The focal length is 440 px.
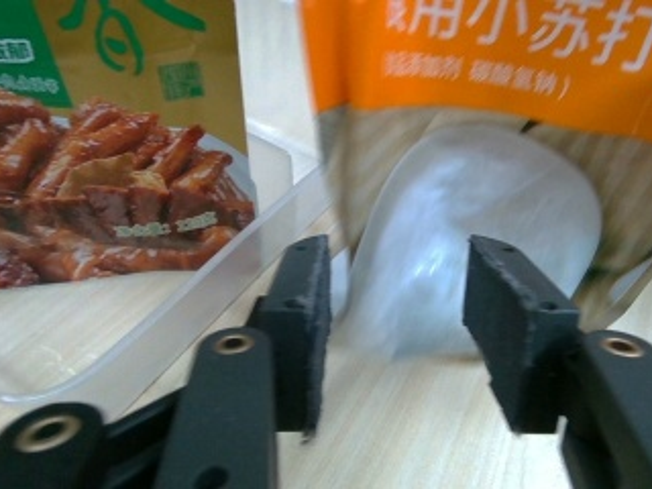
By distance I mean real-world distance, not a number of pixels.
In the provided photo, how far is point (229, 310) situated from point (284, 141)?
0.479 feet

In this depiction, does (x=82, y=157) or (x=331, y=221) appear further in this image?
(x=331, y=221)

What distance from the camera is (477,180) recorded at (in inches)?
5.39

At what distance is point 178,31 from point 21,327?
155 millimetres

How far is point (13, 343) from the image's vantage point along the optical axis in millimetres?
208

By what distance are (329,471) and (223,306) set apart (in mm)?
91

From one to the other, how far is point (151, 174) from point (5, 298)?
0.347ft

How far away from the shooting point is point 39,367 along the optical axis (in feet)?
0.661

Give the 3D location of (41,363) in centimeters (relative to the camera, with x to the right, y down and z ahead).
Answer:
(-12.4, 5.2, 20.2)

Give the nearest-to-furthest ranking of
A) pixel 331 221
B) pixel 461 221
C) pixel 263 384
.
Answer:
pixel 263 384
pixel 461 221
pixel 331 221

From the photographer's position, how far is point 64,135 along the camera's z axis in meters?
0.168

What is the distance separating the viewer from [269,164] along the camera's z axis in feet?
0.706

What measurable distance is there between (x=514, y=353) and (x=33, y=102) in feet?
0.560

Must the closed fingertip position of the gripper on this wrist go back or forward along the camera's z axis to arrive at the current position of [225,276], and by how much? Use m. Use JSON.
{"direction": "forward", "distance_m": 0.085}

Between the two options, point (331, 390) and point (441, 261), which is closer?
point (441, 261)

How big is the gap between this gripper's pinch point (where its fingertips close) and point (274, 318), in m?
0.047

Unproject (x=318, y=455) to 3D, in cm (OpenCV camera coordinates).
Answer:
(-0.3, 8.7, 18.2)

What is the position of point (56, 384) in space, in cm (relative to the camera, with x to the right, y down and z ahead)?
(-11.5, 6.0, 19.7)

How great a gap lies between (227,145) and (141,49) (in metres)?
0.046

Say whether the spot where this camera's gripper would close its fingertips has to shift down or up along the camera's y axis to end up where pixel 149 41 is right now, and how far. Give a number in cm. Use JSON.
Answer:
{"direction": "up", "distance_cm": 7.5}

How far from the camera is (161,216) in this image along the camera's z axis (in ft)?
0.664

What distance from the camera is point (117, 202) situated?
0.633 feet

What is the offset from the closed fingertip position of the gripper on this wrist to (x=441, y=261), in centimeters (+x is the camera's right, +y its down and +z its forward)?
(2.0, -0.2, 3.1)

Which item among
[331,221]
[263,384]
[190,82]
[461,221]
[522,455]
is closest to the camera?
[263,384]

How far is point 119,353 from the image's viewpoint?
15.5 cm

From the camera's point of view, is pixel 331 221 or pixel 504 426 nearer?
pixel 504 426

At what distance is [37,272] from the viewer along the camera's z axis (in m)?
0.219
